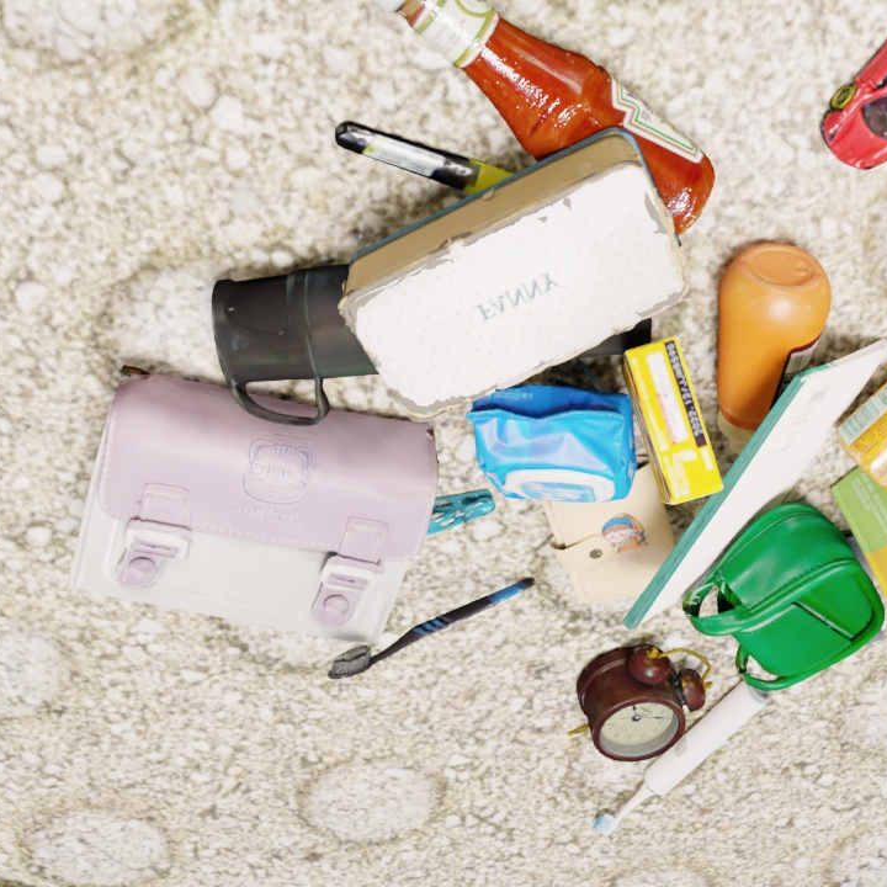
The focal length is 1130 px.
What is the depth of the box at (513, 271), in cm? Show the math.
Edge pixels: (366, 351), (665, 206)
Physical span parallel to the image plane: about 17.0 cm
Span in the image = sqrt((665 - 366)^2 + (351 - 206)^2) = 332 px
Distance from the camera = focal length * physical span / span in the image = 1130 * 17.0 / 332 = 57.9 cm
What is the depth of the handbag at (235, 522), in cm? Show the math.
Edge pixels: (90, 478), (424, 539)
Physical span parallel to the image plane: about 21.2 cm
Span in the image = sqrt((424 - 90)^2 + (539 - 478)^2) = 340 px
Distance from the camera = focal length * physical span / span in the image = 1130 * 21.2 / 340 = 70.5 cm
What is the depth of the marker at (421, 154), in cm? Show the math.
Edge pixels: (334, 131), (499, 181)
Physical span parallel to the image plane: about 9.6 cm
Span in the image = sqrt((499 - 334)^2 + (181 - 131)^2) = 172 px
Distance from the camera = focal length * physical span / span in the image = 1130 * 9.6 / 172 = 63.1 cm
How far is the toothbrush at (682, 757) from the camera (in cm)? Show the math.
Edge pixels: (602, 834), (757, 689)
Physical span parallel to the image plane: about 18.2 cm
Span in the image = sqrt((757 - 602)^2 + (834 - 689)^2) = 212 px
Distance from the camera = focal length * physical span / span in the image = 1130 * 18.2 / 212 = 97.0 cm
